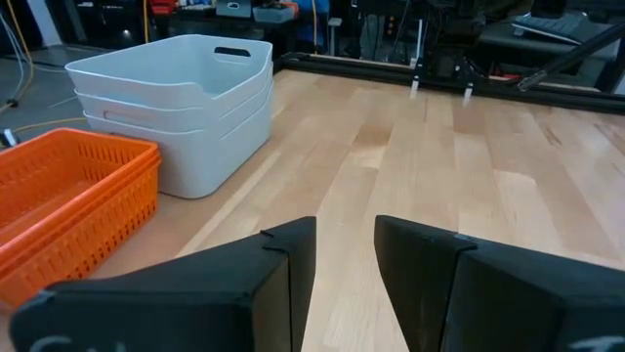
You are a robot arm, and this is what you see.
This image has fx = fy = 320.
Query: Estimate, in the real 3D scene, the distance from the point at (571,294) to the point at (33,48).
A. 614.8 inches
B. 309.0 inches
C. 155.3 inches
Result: C
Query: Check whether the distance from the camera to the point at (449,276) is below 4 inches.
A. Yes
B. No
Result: A
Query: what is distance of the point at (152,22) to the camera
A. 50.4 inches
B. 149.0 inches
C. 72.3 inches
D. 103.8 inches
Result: C
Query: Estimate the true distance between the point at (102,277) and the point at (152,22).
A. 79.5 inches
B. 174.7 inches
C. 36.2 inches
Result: A
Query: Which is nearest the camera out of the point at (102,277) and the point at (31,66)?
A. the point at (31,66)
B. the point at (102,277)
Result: B
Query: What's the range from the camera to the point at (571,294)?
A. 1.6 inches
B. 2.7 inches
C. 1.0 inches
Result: A
